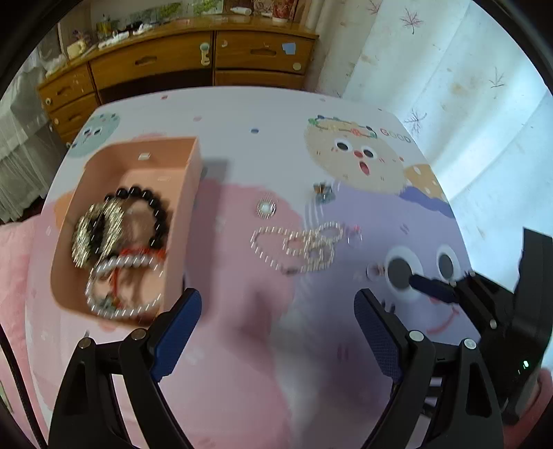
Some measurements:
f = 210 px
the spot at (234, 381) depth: 14.4 cm.
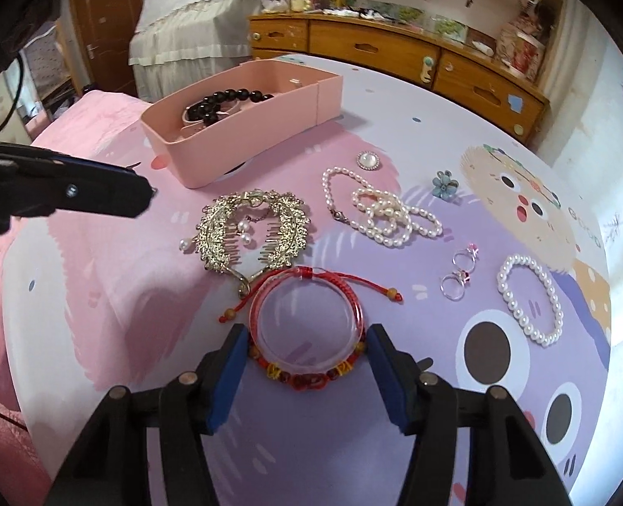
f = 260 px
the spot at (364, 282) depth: 14.1 cm.
